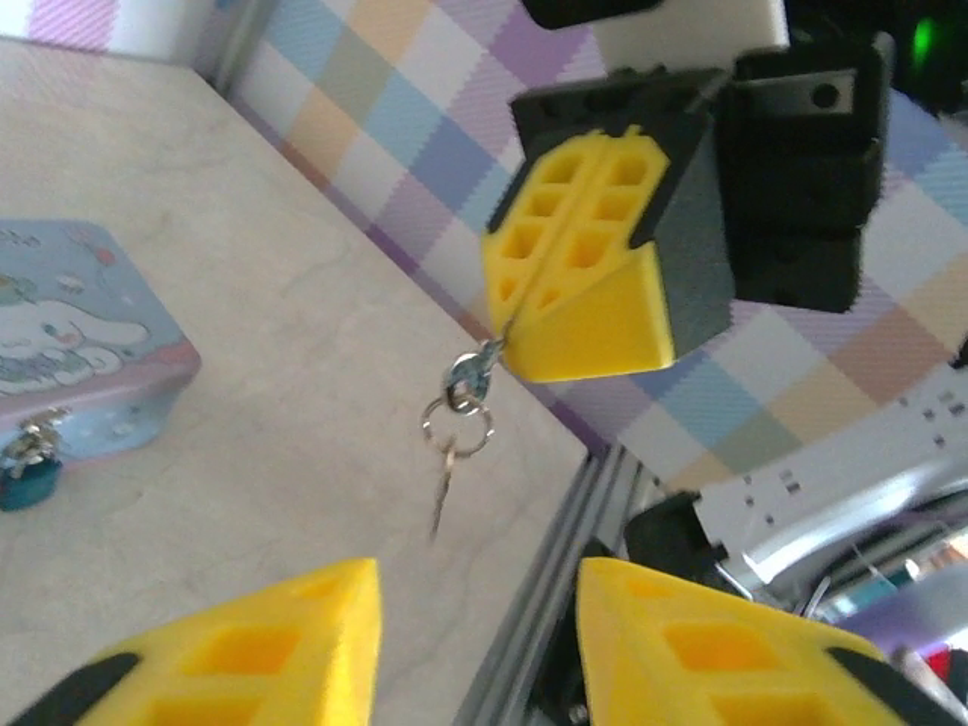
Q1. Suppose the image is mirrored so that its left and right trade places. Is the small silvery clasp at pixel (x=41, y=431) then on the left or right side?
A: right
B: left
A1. A

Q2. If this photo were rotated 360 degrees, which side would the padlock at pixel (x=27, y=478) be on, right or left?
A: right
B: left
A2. B

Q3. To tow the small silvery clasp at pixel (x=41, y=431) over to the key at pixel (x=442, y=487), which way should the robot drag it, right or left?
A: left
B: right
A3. B

